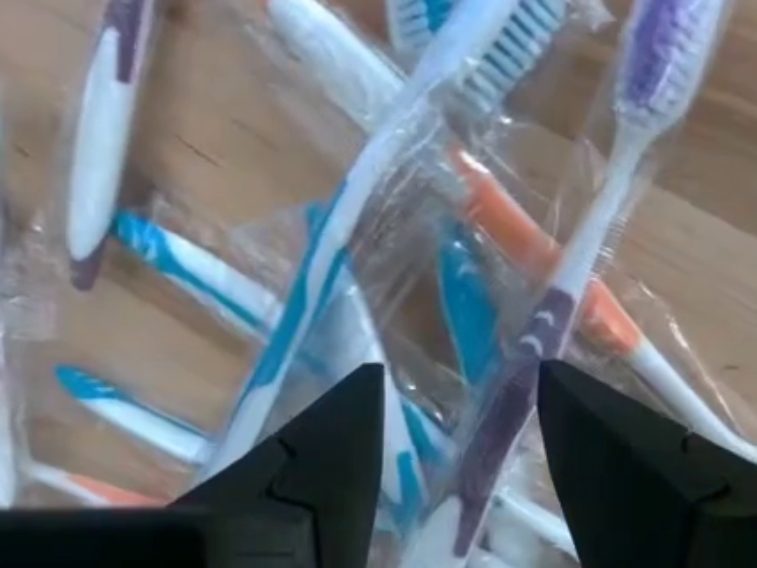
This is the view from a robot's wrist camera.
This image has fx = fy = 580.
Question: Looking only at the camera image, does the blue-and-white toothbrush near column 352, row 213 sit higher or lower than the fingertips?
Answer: Higher.

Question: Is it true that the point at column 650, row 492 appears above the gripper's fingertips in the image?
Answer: No.

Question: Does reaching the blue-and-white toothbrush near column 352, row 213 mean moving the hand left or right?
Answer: Left.

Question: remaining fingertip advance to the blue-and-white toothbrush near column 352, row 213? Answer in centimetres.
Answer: About 2.0 cm.

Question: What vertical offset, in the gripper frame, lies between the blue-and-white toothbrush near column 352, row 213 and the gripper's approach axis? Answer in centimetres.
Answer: 2.7 cm up.

